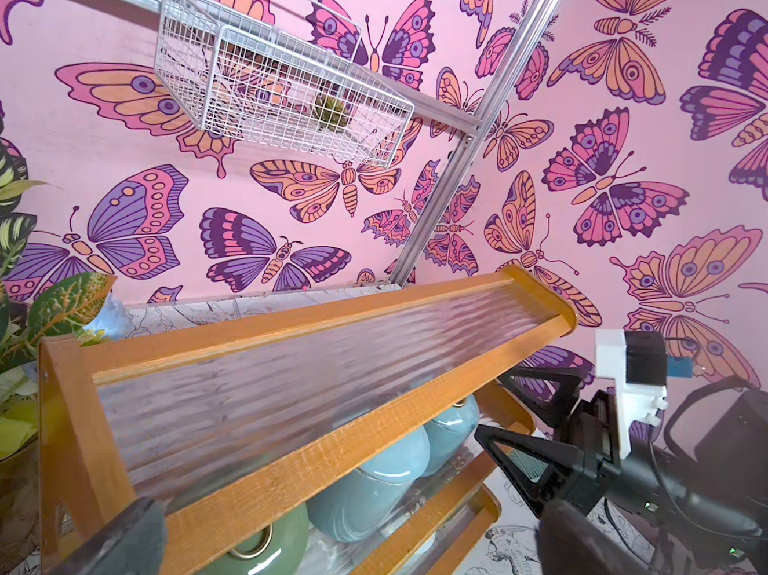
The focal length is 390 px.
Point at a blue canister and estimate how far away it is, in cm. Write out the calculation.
Location: (351, 506)
Edge pixels: (320, 530), (429, 457)
Apparent size = sqrt((429 - 320)^2 + (530 - 457)^2) = 131 px
Real size ≈ 10.0 cm
Depth = focal length * real size / apparent size = 390 * 10.0 / 131 = 29.8 cm
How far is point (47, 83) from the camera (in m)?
0.411
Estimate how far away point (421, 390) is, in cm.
24.1
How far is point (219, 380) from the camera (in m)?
0.197
